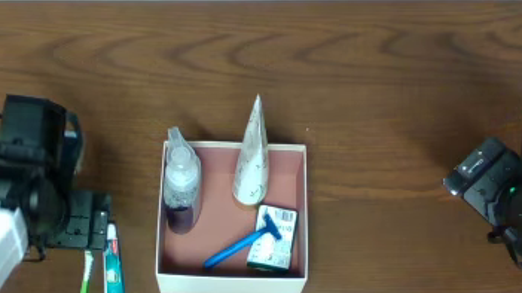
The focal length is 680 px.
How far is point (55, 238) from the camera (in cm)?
73.4
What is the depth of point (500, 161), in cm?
66.8
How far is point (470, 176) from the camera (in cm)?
69.4
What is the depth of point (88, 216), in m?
0.734
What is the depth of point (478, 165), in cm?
69.1
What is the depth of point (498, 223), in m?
0.668
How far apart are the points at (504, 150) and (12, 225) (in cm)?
48.7
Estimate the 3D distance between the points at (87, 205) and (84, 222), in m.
0.018
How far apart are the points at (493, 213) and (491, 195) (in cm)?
1.8
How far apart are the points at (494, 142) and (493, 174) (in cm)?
3.9
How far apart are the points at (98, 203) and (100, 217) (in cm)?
1.9
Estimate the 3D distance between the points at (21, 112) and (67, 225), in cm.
15.3
